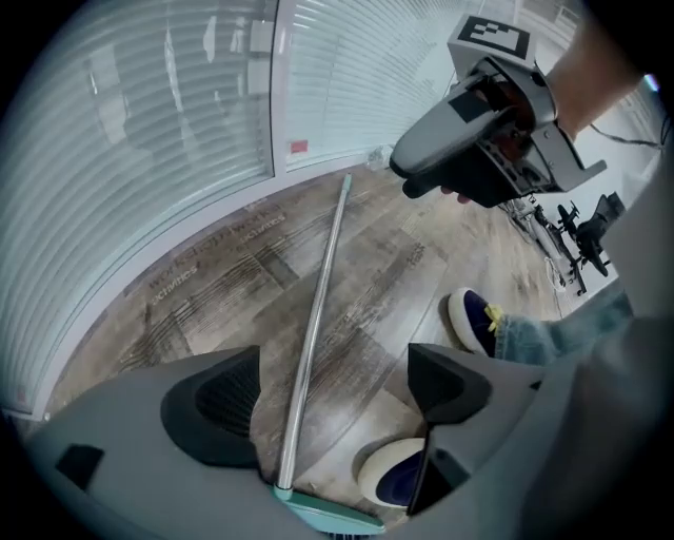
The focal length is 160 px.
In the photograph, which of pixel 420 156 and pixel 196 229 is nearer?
pixel 420 156

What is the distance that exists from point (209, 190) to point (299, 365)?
0.385 m

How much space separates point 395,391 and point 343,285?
0.189 metres

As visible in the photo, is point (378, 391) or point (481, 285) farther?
point (481, 285)

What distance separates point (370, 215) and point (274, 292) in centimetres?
29.1

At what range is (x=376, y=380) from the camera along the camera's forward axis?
0.201 metres

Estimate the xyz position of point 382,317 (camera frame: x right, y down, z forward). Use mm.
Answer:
(74, 82, 254)

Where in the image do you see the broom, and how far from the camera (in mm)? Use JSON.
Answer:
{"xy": [318, 316], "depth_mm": 226}

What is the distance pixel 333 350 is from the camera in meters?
0.215

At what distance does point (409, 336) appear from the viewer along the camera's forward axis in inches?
9.60

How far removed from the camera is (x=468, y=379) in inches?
1.98

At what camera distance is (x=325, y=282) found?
0.850ft

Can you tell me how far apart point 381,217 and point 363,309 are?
251mm

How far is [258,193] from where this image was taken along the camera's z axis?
0.340m

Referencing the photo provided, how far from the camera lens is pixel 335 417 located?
0.166 m

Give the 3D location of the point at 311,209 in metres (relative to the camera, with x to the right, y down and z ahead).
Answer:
(-0.065, -0.142, 0.364)

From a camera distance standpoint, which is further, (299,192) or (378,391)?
(299,192)

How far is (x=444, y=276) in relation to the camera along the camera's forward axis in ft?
1.081
